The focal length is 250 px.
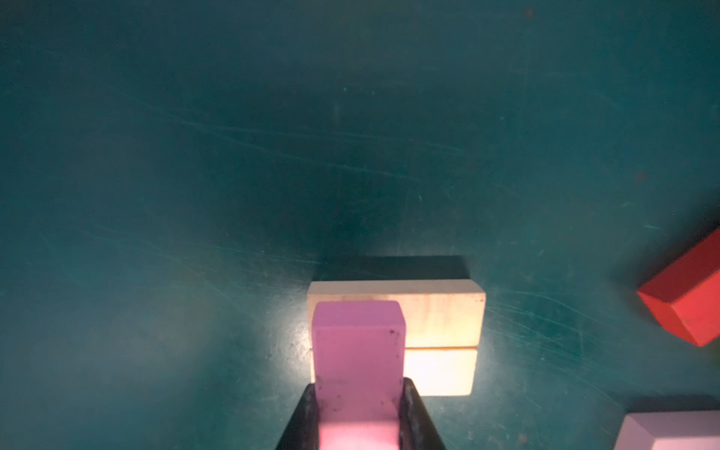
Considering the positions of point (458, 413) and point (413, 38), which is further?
point (458, 413)

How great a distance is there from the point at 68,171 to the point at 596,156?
223 mm

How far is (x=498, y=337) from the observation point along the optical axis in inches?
5.08

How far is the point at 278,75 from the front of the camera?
98mm

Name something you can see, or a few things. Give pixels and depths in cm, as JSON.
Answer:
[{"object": "matte pink block", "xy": [358, 351], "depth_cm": 8.0}]

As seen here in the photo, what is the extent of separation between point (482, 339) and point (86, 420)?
223 mm

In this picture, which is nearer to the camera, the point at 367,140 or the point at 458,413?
the point at 367,140

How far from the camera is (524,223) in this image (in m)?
0.113

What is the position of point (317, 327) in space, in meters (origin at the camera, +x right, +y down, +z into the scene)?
(-0.012, 0.025, 0.079)

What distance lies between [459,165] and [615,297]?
10.1 centimetres

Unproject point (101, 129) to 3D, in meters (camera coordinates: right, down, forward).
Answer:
(-0.103, -0.043, 0.102)

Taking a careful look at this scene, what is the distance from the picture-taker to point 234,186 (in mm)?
109

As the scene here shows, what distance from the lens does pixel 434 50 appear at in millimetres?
96

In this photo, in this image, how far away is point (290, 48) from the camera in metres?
0.095

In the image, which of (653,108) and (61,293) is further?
(61,293)

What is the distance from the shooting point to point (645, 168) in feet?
0.351

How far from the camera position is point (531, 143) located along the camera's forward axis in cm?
10.4

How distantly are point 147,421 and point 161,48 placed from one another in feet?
0.575
